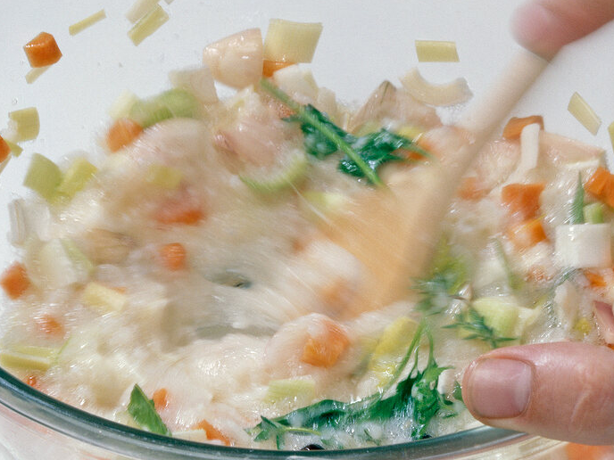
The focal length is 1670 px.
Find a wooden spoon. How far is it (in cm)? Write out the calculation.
Position in the image: (422, 197)
Edge pixels: (342, 312), (534, 53)
Apparent span = √((534 − 342)² + (312 − 53)²) = 322 px
Actual span ≈ 8.5 cm
Distance = focal length × actual span ÷ apparent span = 1670 × 8.5 ÷ 322 = 44.1 cm
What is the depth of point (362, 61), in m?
0.512
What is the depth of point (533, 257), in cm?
45.2
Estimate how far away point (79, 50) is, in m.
0.489
